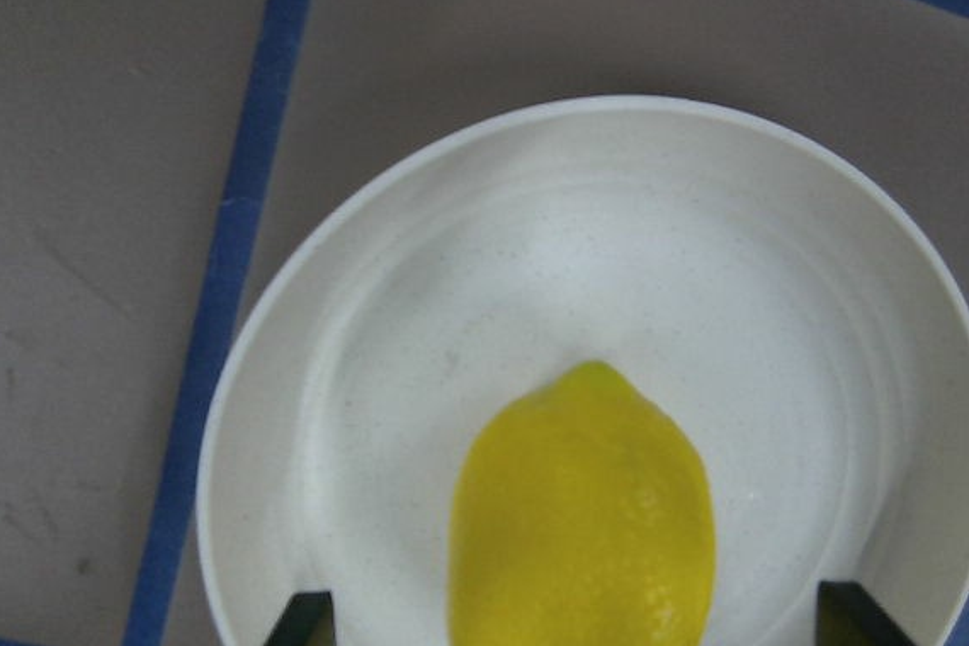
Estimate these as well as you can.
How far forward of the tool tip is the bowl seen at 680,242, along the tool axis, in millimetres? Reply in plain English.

The forward distance from the fingertips along the approach axis to the bowl seen at 680,242 is 49 millimetres.

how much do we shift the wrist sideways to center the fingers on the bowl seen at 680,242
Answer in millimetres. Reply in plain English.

Lining my fingers up with the bowl seen at 680,242 takes a sideways move of 31 millimetres right.

